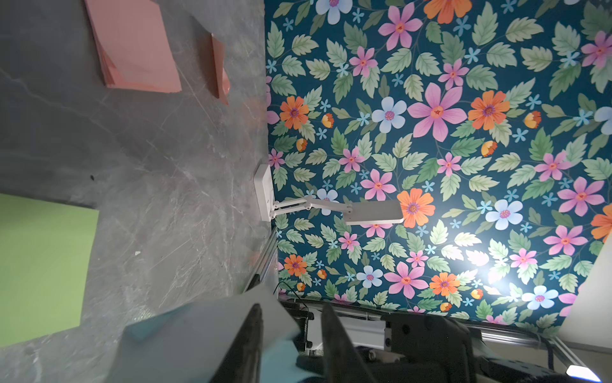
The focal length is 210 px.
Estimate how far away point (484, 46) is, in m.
0.502
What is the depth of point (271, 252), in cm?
70.3
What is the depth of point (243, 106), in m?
0.429
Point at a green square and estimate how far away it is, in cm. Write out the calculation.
Location: (47, 232)
Edges: (49, 202), (49, 334)
Span in the image = 334 - 202 = 132 px
Real span ~ 8.3 cm
Distance = focal length * real span / span in the image = 210 * 8.3 / 132 = 13.2 cm
